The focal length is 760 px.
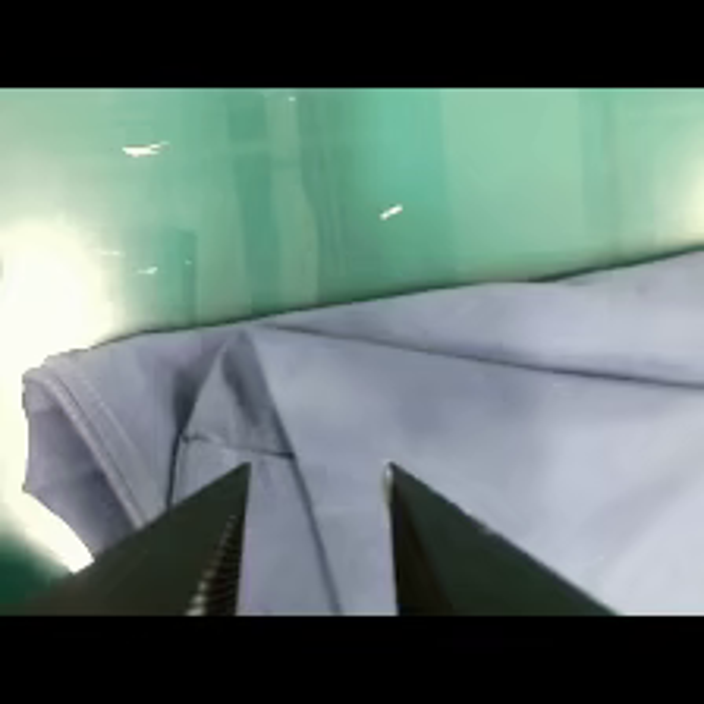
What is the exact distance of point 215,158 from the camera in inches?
9.49

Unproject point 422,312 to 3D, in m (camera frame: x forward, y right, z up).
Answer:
(0.255, 0.032, 0.017)

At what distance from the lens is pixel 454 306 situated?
0.841 feet

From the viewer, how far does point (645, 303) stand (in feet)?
0.872

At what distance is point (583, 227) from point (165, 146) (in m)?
0.145

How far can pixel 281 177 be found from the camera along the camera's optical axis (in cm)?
24.3

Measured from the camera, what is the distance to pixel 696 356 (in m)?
0.268

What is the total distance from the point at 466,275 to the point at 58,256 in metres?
0.133

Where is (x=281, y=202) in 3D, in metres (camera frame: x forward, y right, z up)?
(0.244, -0.015, 0.052)

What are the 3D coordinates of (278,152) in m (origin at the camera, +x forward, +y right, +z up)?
(0.243, -0.016, 0.068)

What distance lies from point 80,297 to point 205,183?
53 mm

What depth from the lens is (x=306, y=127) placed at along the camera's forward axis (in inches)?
9.58

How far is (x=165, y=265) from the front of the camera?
24.1 centimetres

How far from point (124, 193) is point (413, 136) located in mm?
96

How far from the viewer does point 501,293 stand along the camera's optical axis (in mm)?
259

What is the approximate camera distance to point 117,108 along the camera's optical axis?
0.769 ft

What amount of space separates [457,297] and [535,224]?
0.123ft

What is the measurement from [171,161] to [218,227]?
2.5 cm
